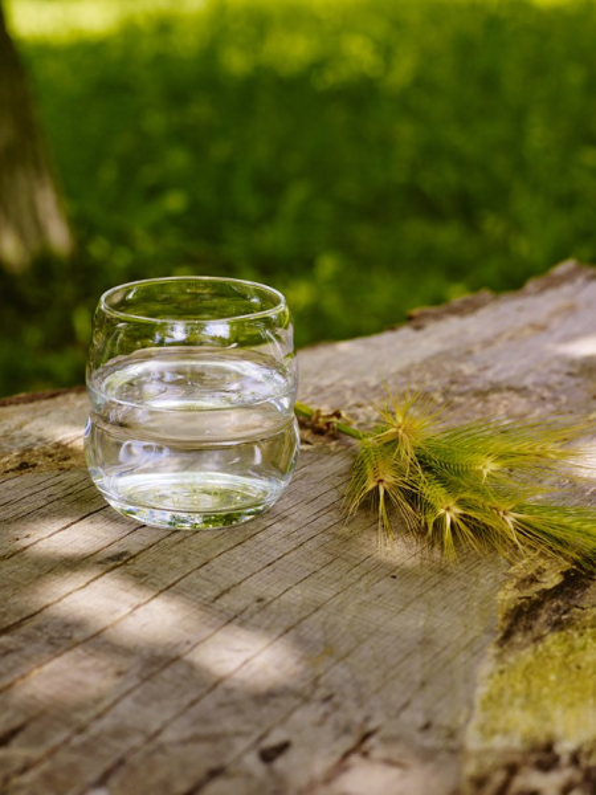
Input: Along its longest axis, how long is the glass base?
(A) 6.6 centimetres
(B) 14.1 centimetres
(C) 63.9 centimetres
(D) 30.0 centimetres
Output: (A)
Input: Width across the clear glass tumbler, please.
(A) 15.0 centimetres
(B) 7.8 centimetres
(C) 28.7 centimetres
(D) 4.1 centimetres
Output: (B)
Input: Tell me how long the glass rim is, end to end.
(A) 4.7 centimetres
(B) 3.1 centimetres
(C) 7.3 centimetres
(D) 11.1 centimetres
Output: (C)
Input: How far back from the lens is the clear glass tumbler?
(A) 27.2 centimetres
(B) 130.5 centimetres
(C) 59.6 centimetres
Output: (C)
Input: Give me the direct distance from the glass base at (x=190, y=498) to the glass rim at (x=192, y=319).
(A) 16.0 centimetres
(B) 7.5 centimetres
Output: (B)
